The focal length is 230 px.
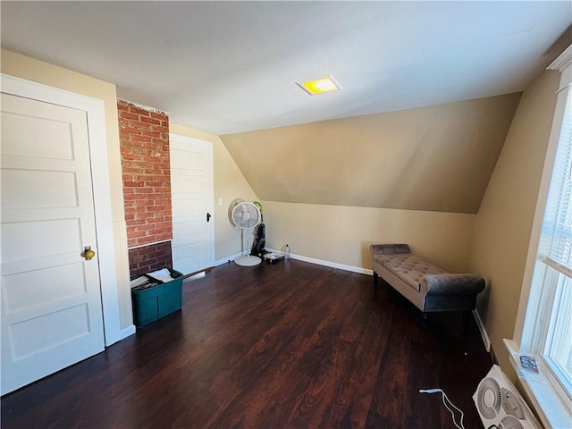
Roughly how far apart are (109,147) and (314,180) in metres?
2.65

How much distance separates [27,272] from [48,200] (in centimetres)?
52

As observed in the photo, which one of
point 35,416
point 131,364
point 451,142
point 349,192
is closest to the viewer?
point 35,416

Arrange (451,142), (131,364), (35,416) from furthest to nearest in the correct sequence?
(451,142)
(131,364)
(35,416)

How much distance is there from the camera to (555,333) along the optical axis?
1.31 metres

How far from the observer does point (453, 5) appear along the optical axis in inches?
40.6

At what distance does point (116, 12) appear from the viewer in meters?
1.11

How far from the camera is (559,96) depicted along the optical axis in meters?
1.35

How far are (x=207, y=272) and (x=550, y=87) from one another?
4216mm

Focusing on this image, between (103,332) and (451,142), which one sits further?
(451,142)

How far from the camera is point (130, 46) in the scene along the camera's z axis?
140 centimetres

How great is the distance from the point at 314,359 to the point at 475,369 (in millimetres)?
1301

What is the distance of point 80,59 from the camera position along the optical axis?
5.19 ft

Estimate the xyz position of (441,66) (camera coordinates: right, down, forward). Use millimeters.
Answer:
(1039, -985, 1558)

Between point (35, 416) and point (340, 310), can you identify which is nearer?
point (35, 416)

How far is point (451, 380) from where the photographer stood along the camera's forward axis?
5.84 feet

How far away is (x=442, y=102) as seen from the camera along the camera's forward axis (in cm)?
217

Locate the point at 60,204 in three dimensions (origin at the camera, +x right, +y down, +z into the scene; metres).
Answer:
(-1.71, -0.08, 1.77)

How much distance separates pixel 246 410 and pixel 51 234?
6.18 ft

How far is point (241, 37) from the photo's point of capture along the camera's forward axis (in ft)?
4.26

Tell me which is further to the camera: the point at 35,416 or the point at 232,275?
the point at 232,275

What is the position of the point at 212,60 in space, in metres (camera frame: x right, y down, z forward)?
(-0.49, -1.02, 1.55)

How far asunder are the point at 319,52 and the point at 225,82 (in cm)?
83
